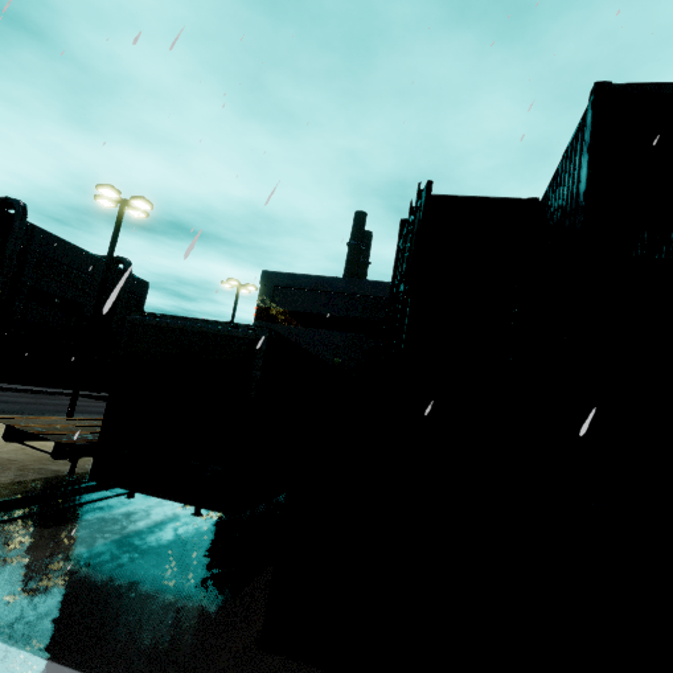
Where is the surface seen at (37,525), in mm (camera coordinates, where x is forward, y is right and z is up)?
(7756, -5559, -3497)

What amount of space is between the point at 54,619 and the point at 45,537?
286cm

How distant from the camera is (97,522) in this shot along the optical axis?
8389 mm

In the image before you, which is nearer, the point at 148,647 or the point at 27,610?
the point at 148,647

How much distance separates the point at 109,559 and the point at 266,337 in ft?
14.7

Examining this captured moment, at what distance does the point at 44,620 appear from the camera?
16.2 feet

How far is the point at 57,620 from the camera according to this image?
497 centimetres

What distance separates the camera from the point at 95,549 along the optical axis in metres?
7.14

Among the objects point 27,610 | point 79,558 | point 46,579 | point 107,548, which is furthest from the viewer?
point 107,548

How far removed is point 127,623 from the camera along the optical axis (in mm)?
5151

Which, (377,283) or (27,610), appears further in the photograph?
(377,283)

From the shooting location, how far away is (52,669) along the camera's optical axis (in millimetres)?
4134

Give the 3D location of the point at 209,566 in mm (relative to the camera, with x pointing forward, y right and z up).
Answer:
(7203, -2214, -3965)

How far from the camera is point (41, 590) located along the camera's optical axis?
5.58 meters

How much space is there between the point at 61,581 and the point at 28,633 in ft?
4.42

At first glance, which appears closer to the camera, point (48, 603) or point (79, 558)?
point (48, 603)

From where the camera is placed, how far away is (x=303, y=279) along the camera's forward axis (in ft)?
90.2

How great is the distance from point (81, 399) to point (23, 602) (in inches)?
1495

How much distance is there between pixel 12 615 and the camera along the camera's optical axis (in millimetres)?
4933

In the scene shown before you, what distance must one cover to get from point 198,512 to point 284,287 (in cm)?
1946

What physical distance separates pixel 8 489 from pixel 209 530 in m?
4.19

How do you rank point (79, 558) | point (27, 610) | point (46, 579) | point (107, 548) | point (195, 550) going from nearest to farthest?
point (27, 610)
point (46, 579)
point (79, 558)
point (107, 548)
point (195, 550)

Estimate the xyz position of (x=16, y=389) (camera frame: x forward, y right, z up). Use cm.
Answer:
(3519, -2677, -439)
